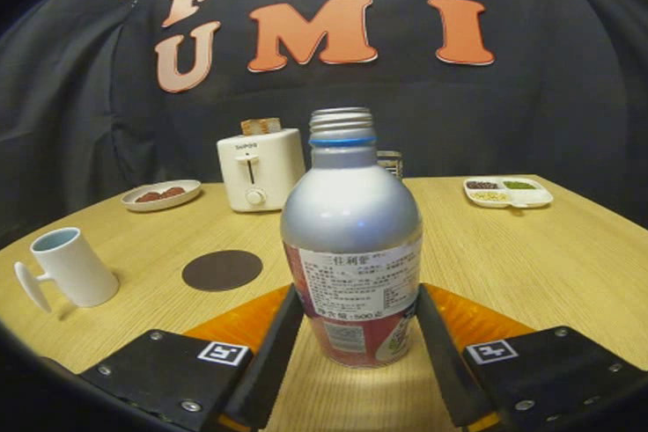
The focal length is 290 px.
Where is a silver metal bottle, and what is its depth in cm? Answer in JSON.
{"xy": [349, 216], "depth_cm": 10.7}
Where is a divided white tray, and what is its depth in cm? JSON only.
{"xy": [508, 192], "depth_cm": 52.3}
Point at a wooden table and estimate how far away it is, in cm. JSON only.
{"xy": [572, 268], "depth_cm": 25.7}
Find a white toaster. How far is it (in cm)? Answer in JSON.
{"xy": [260, 168], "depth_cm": 51.1}
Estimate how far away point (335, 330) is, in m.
0.131
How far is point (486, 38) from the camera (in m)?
0.705
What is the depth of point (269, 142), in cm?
50.5
